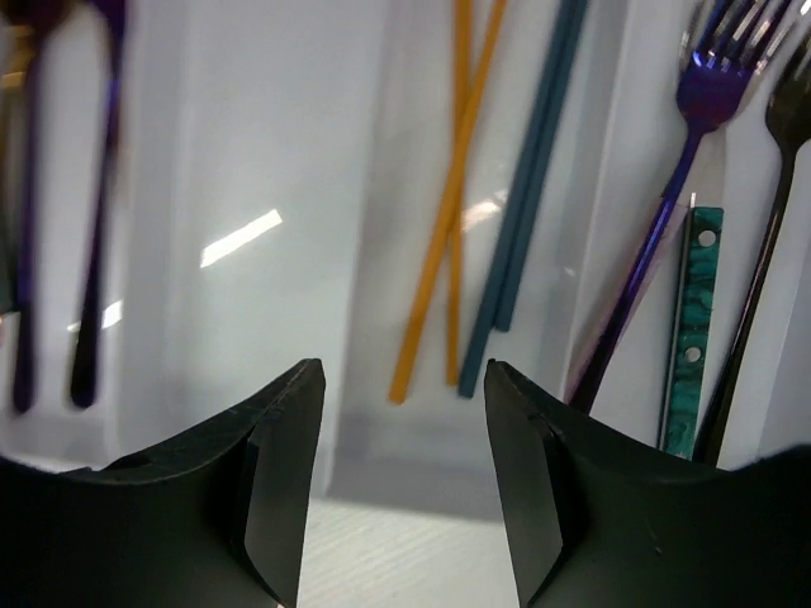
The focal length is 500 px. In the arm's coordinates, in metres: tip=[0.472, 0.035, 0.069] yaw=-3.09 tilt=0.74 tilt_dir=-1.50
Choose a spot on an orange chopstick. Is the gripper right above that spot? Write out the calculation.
Orange chopstick: at (398, 392)
Going straight down, the gripper lands at: (405, 336)
Error right in the picture ≈ -0.003 m
Error up in the picture ≈ -0.024 m
Picture right, in the arm's axes = (cos(yaw), sin(yaw)) = (cos(-3.09), sin(-3.09)) = (-0.999, -0.052)
Picture up, in the arm's axes = (-sin(yaw), cos(yaw)) = (0.052, -0.999)
Move = error right × picture right + error up × picture up = -0.003 × (-0.999, -0.052) + (-0.024) × (0.052, -0.999) = (0.002, 0.024) m
New position = tip + move = (0.472, 0.035) + (0.002, 0.024) = (0.474, 0.059) m
Distance to move = √(0.002² + 0.024²) = 0.024 m
Lined up (within 0.02 m)? 0.024 ≥ 0.02, so no
